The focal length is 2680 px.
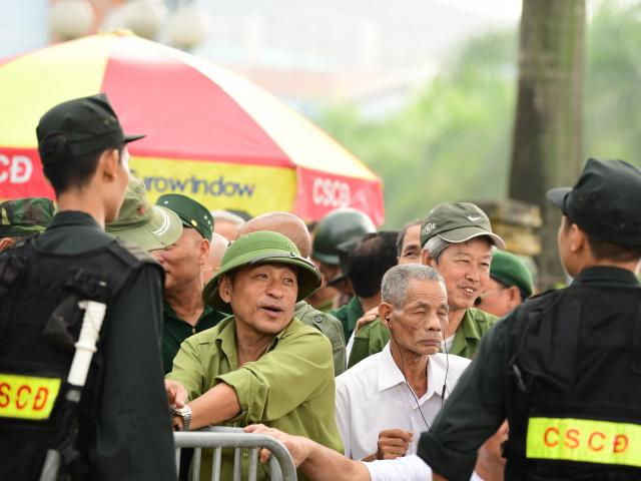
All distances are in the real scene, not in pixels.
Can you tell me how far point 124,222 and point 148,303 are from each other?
4259mm

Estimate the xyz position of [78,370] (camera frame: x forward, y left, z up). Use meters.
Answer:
(7.59, 0.69, -0.37)

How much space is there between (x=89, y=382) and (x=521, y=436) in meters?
1.39

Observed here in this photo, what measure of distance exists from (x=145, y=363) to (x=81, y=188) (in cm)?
64

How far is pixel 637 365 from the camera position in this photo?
8039 mm

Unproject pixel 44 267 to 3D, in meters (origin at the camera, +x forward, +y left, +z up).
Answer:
(7.89, 0.81, -0.08)

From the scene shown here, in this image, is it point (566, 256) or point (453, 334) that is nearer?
point (566, 256)

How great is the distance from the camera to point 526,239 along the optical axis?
2648cm

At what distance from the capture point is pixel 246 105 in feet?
53.3

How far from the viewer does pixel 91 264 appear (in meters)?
7.81

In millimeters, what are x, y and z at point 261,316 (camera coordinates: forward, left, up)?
(10602, 232, -300)

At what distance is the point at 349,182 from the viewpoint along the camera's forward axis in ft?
56.3

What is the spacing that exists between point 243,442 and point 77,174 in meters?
1.51

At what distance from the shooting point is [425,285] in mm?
11602

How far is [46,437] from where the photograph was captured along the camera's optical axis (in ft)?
25.3

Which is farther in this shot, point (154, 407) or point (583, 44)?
point (583, 44)

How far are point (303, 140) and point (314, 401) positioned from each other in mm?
6580

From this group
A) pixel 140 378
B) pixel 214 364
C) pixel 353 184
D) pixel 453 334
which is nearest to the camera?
pixel 140 378

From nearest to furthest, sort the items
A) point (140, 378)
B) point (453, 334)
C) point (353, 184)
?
point (140, 378)
point (453, 334)
point (353, 184)

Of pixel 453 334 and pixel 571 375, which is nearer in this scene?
pixel 571 375

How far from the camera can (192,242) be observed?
12703 millimetres

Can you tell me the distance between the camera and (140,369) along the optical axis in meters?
7.71

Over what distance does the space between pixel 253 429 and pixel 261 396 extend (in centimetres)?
29
